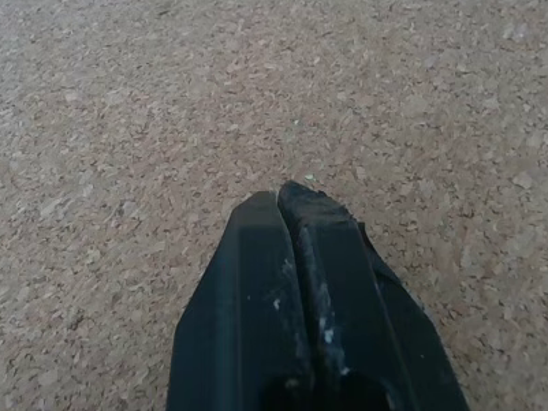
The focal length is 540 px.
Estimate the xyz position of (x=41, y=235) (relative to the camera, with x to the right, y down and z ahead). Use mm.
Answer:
(-50, 7, 113)

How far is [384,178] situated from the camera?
0.113 meters

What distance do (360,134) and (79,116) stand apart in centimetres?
7.0

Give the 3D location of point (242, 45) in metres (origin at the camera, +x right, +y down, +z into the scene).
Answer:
(-0.009, -0.043, 0.143)

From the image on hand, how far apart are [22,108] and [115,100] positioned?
26 mm

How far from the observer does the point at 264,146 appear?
121 mm

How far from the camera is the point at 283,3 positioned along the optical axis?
0.499ft

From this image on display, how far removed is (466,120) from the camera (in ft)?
0.392

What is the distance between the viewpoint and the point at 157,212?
0.113 meters

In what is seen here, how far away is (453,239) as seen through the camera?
10.3cm

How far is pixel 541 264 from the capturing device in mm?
99

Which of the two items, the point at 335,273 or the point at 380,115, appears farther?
the point at 380,115

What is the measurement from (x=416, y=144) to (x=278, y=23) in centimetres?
5.6

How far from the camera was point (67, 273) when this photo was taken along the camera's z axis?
106 millimetres

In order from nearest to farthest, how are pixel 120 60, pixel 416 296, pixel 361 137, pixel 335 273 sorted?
pixel 335 273 < pixel 416 296 < pixel 361 137 < pixel 120 60

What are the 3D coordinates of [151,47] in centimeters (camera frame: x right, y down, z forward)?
(-3.5, -4.5, 14.7)

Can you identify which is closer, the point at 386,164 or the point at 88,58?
the point at 386,164

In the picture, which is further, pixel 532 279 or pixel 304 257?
pixel 532 279

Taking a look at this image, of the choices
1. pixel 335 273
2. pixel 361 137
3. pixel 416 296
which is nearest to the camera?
pixel 335 273

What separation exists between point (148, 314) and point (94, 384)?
0.015m

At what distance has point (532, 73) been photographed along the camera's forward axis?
0.413 ft
